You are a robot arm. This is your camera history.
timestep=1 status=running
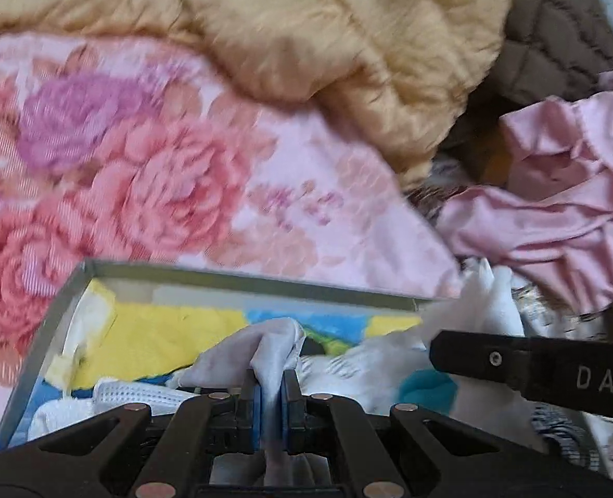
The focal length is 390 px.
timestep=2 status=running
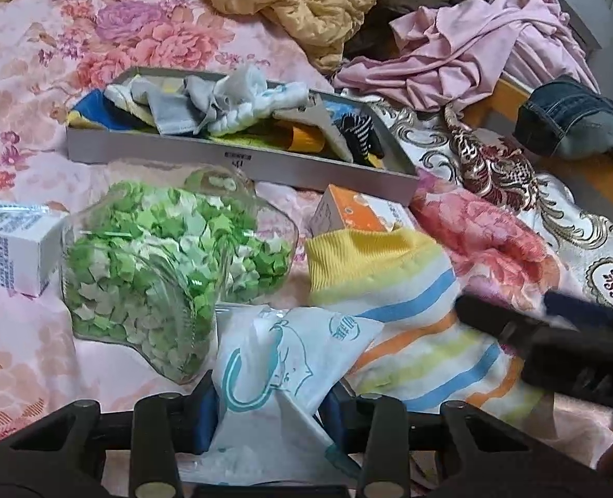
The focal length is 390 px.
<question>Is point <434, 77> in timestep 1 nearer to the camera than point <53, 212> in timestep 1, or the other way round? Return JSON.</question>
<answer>{"estimate": "point <53, 212> in timestep 1"}</answer>
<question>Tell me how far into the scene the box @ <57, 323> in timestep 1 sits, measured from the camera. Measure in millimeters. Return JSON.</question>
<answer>{"estimate_mm": 188}</answer>
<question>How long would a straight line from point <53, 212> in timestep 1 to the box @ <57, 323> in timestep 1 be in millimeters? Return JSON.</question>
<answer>{"estimate_mm": 113}</answer>
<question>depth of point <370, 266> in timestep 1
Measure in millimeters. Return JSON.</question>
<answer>{"estimate_mm": 367}</answer>
